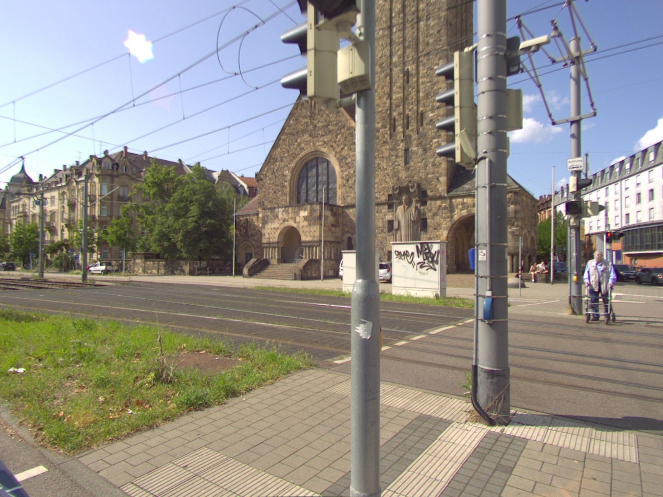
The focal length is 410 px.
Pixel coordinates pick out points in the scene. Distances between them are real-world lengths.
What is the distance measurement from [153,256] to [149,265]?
2.15 meters

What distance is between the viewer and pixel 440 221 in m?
34.5

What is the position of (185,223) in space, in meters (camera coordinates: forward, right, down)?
(43.47, -15.73, -2.58)

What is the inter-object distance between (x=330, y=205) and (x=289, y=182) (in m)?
7.93

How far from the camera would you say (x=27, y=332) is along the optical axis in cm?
689

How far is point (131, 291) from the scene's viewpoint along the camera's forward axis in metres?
19.4

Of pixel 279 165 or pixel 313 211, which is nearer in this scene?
pixel 313 211

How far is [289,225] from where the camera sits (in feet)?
129

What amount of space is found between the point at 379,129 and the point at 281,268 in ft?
122

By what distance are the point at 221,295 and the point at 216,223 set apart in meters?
28.2

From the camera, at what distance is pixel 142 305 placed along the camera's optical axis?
1347 cm

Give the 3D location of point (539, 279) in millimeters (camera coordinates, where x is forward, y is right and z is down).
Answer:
(30213, 14698, 2119)

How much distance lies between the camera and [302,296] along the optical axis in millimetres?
16828

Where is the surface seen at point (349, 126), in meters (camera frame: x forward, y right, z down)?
(2.22, 0.10, -0.63)

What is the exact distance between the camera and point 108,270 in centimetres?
4706

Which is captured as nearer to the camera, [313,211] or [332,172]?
[313,211]

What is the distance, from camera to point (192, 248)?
4339 cm

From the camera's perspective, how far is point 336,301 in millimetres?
15115

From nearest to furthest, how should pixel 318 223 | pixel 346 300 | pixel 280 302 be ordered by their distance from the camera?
1. pixel 280 302
2. pixel 346 300
3. pixel 318 223

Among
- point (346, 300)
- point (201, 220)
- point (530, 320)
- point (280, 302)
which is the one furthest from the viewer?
point (201, 220)

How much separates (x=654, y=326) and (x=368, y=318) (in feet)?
20.8

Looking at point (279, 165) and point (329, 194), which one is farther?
point (279, 165)

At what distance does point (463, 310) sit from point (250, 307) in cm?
641
